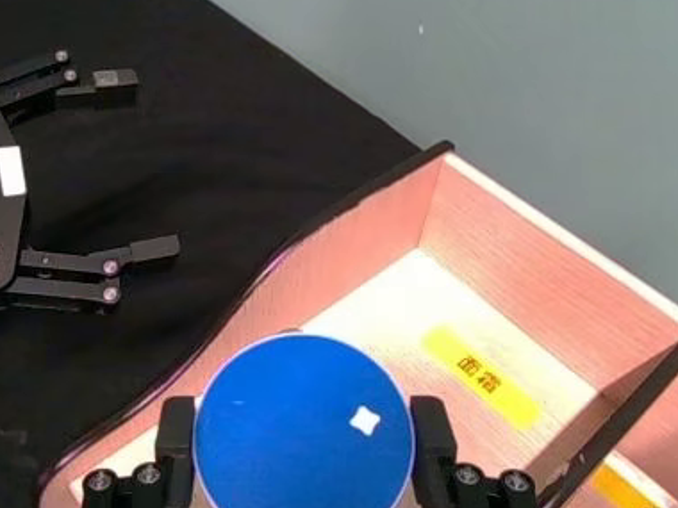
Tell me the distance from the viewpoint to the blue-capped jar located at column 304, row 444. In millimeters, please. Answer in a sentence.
Looking through the camera, the blue-capped jar located at column 304, row 444 is about 151 millimeters away.
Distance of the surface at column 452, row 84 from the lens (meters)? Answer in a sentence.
The distance between the lens and the surface at column 452, row 84 is 0.458 meters.
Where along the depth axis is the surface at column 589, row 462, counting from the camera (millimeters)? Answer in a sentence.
In this image, the depth of the surface at column 589, row 462 is roughly 204 millimeters.
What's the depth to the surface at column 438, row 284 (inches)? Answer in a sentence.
From where the picture was taken, the surface at column 438, row 284 is about 12.0 inches away.
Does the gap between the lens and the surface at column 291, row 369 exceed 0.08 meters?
Yes
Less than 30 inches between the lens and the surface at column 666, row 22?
Yes
